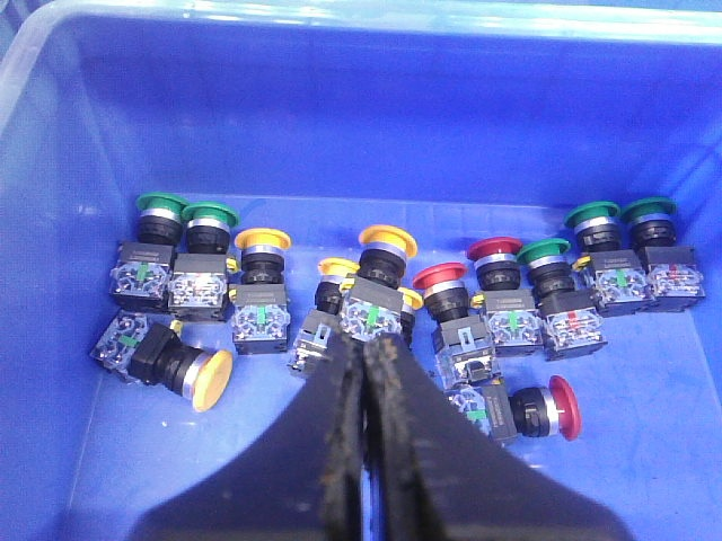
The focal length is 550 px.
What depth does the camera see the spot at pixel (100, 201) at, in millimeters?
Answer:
Roughly 342 millimeters from the viewpoint.
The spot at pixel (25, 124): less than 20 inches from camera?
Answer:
yep
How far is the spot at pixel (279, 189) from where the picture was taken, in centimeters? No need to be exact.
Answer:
Maybe 41 centimeters.
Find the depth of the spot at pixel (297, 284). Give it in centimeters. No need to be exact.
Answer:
About 39 centimeters.
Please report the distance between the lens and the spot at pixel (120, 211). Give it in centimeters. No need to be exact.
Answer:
The spot at pixel (120, 211) sits about 37 centimeters away.
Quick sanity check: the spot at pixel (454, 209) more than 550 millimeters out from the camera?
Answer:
nope
